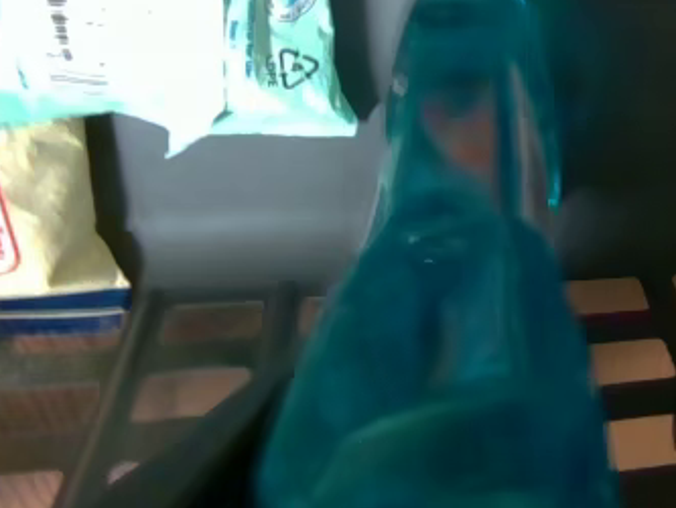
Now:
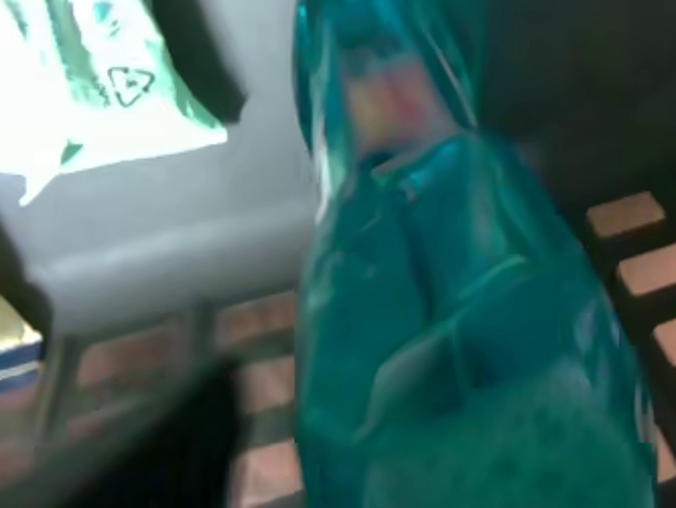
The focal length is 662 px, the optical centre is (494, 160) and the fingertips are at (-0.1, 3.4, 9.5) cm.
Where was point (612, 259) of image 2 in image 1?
out of view
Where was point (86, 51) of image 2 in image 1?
[269, 30]
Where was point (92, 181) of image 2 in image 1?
[230, 147]
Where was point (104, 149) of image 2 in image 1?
[251, 120]
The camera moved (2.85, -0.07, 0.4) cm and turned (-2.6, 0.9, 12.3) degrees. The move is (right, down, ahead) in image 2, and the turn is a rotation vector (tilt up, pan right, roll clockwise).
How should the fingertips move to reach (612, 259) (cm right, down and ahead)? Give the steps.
Match in image 1: out of view, so can't triangulate
Estimated depth ≈ 18.4 cm
Right of the camera = (x - centre x) · depth / focal length = (612 - 494) · 18.4 / 662 = 3.3 cm
Down from the camera = (y - centre y) · depth / focal length = (259 - 160) · 18.4 / 662 = 2.8 cm
Offset = (right, down, depth) - fingertips = (3.3, 2.8, 18.4) - (-0.1, 3.4, 9.5) = (3.4, -0.6, 8.9) cm
Between the fingers? no
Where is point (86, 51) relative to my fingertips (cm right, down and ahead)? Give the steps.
Match in image 1: (269, 30)
Lens distortion: small
Corrected for the turn = (269, 30) rotated by (2.6, -0.9, -12.3) degrees = (229, 51)
Disparity in x = 229 - 86 = 143 px
Pixels from centre = 229 - 494 = -265 px
Depth = (focal length · move right - pixels from centre · move ahead) / disparity = (662 · 2.85 - (-265) · 0.4) / 143 = (1886.7 - (-106)) / 143 = 1992.7 / 143 = 13.9 cm
Right of the camera = (x - centre x) · depth / focal length = (86 - 494) · 13.9 / 662 = -8.6 cm
Down from the camera = (y - centre y) · depth / focal length = (51 - 160) · 13.9 / 662 = -2.3 cm
Offset = (right, down, depth) - fingertips = (-8.6, -2.3, 13.9) - (-0.1, 3.4, 9.5) = (-8.5, -5.7, 4.4) cm
Between the fingers? no
